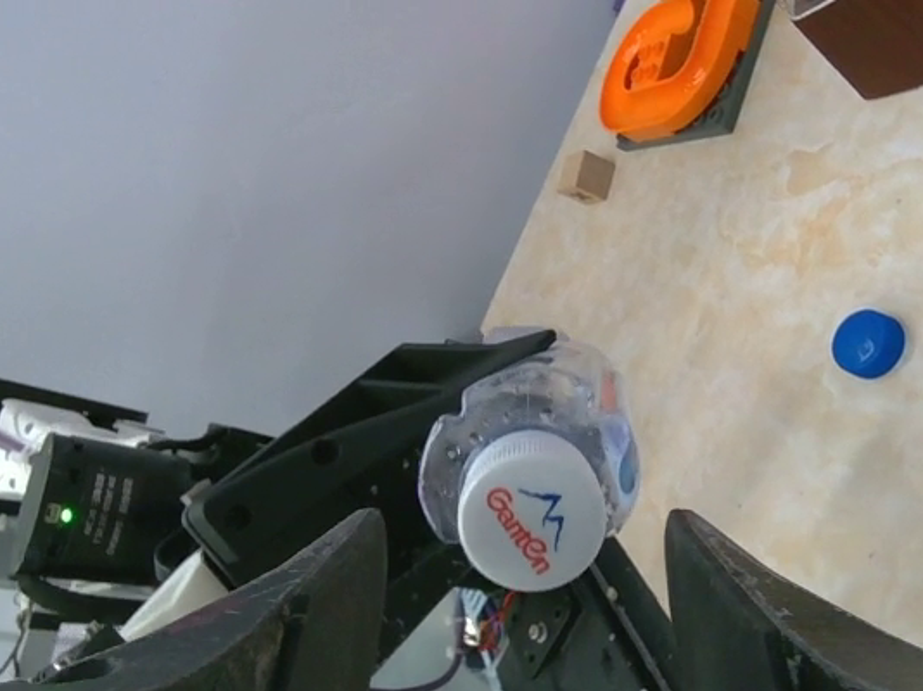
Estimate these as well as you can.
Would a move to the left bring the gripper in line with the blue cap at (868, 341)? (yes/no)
No
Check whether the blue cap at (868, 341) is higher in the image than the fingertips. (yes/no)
Yes
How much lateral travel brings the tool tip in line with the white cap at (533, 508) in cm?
0.1 cm to the right
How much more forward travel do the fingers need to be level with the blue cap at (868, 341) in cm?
~16.0 cm
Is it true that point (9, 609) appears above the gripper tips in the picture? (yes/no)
No
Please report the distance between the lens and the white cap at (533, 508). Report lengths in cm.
~15.8 cm
